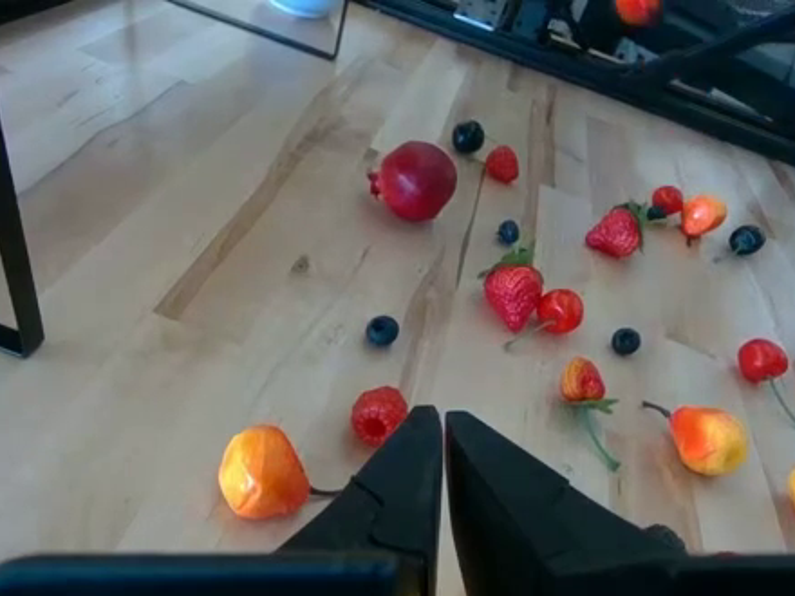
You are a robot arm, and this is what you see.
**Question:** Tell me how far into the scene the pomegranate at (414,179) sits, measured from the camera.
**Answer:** 36.0cm.

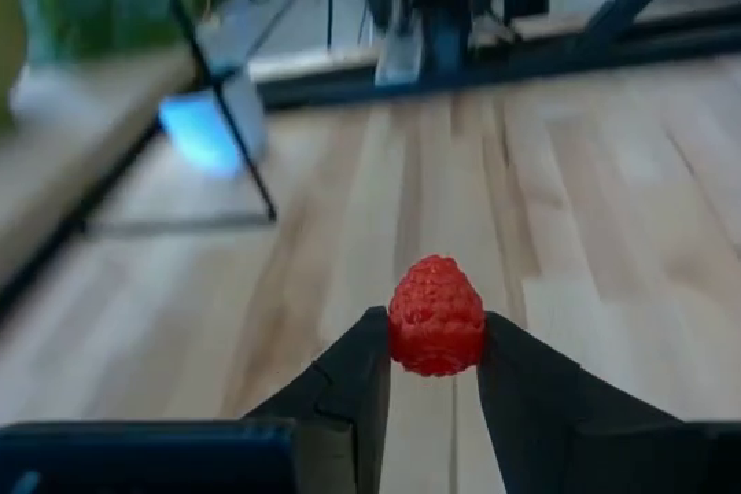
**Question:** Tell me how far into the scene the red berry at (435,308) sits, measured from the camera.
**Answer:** 9.0cm.

